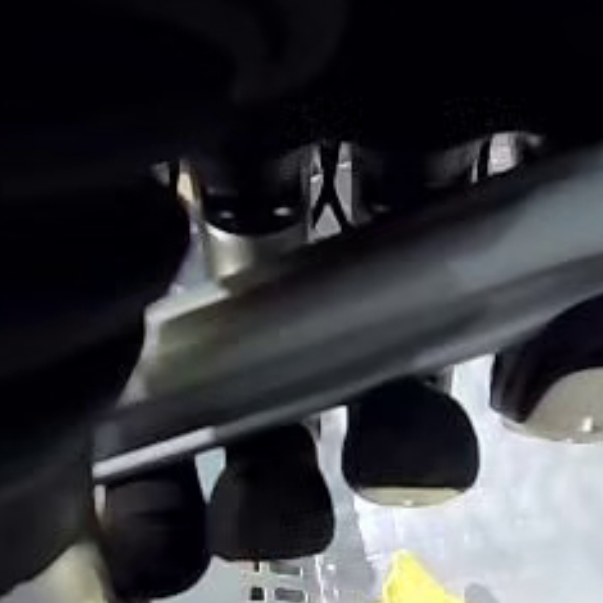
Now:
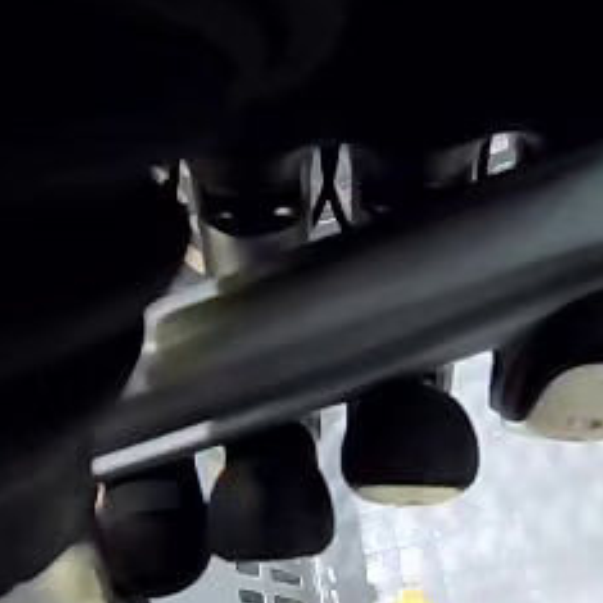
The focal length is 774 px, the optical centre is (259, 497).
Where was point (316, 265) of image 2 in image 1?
on the gripper
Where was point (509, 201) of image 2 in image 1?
on the gripper
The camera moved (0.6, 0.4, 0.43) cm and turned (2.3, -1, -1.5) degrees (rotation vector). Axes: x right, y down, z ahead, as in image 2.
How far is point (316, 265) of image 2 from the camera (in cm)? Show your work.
Same point in image 1: it moves with the camera, so can't triangulate
Depth by eye ≈ 8.2 cm
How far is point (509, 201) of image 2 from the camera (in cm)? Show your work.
Same point in image 1: it moves with the camera, so can't triangulate
Depth by eye ≈ 7.5 cm
